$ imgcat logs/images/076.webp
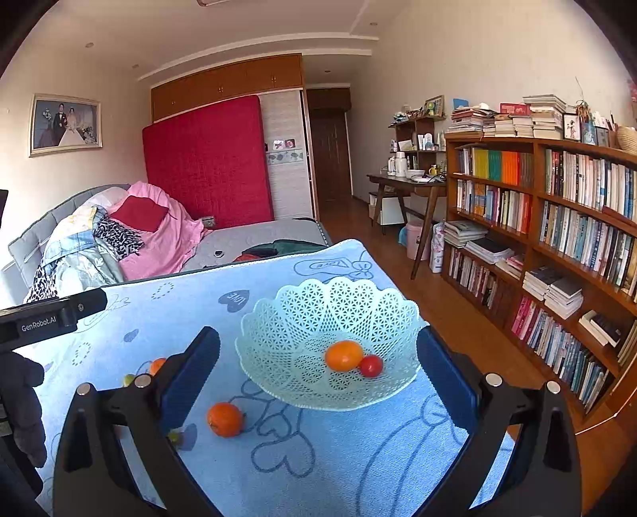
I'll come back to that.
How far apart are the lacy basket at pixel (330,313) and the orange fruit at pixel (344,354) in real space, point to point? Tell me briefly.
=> Just about 0.1 metres.
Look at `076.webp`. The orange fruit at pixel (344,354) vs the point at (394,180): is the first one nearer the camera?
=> yes
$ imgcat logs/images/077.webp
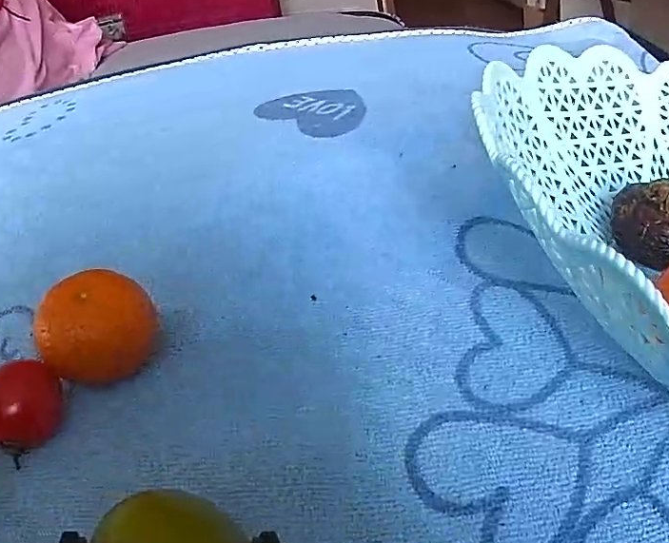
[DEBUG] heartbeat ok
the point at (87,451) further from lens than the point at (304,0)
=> no
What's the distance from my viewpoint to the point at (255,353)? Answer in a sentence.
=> It's roughly 0.2 metres from the lens.
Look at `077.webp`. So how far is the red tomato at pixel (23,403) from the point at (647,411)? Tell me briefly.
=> About 0.2 metres, straight-line.
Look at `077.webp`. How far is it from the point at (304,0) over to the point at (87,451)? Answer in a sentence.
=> It comes to 3.3 metres.
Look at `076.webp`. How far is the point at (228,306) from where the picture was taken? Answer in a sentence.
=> It's about 0.4 metres away.
